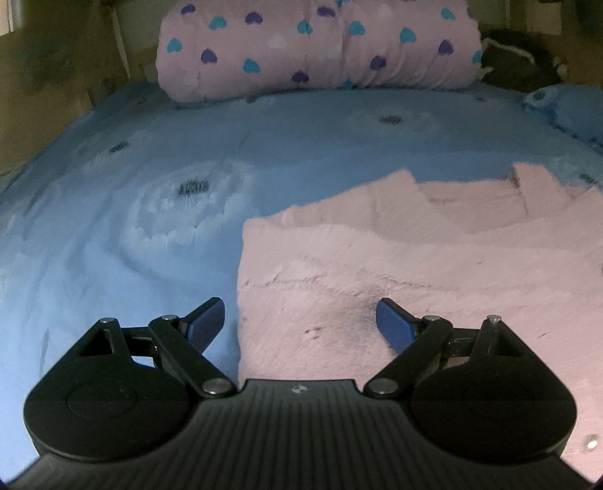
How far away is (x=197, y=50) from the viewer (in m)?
0.54

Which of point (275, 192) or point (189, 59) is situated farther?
point (189, 59)

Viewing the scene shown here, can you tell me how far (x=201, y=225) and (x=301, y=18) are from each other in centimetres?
55.7

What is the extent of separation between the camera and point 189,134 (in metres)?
0.51

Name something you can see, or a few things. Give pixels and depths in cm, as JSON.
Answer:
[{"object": "blue bedsheet", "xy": [113, 226], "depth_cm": 29.2}]

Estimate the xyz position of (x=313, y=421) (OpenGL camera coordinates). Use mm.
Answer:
(2, -38, -50)

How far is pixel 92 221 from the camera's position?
30.9cm

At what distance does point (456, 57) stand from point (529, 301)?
658mm

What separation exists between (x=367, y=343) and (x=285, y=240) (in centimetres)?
9.6

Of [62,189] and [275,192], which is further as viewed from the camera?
[62,189]

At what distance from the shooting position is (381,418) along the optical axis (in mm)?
49

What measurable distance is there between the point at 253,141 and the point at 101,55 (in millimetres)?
1188

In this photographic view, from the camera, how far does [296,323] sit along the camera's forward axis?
143 millimetres

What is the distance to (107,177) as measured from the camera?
1.355 feet

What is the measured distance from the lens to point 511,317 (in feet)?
0.46

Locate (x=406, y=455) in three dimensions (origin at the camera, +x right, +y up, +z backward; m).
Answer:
(0.019, -0.040, -0.038)

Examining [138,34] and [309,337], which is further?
[138,34]

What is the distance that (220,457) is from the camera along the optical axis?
0.04 meters
